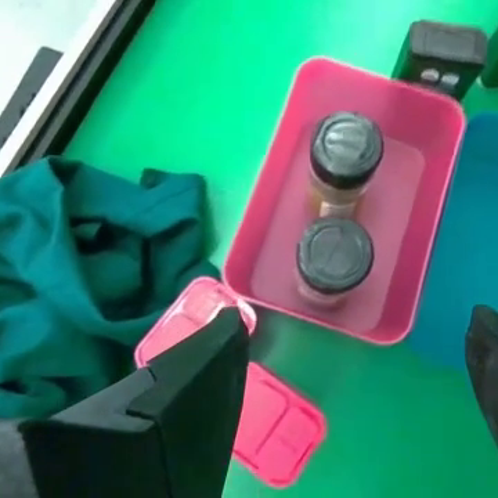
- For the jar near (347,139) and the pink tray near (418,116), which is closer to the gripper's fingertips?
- The jar
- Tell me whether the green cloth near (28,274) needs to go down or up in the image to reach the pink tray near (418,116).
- Up
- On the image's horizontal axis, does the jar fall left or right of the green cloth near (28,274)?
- Right
